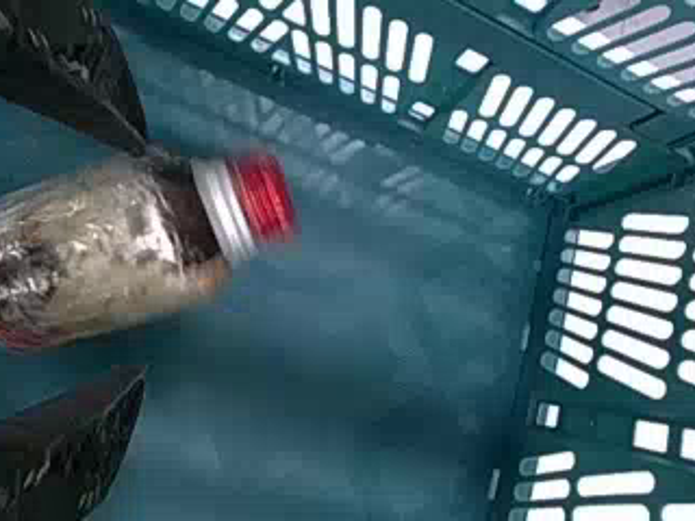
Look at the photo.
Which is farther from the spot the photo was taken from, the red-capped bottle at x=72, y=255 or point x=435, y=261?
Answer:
Point x=435, y=261
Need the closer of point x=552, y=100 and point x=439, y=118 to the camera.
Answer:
Point x=552, y=100
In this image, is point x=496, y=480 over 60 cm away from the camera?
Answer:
No
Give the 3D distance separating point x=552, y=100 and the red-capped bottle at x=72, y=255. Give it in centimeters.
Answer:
Roughly 22.6 cm
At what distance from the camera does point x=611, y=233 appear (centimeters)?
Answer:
Roughly 27.6 cm
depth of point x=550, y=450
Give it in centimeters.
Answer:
Roughly 25.9 cm
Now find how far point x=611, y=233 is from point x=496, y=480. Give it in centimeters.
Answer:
Roughly 16.2 cm
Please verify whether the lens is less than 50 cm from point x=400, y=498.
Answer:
Yes
